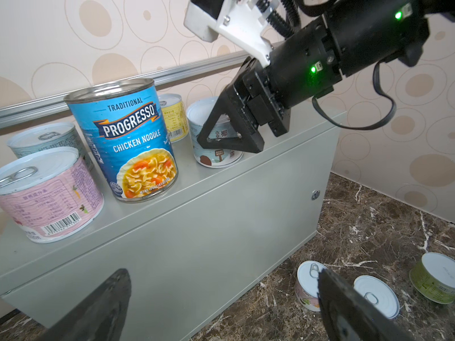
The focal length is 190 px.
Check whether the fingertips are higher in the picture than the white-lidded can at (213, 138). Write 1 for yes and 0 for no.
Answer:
0.
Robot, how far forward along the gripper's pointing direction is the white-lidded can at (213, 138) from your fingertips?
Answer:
158mm more.
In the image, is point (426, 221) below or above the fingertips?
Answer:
Point (426, 221) appears above the fingertips in the image.
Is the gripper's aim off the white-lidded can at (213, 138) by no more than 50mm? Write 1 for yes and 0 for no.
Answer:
1
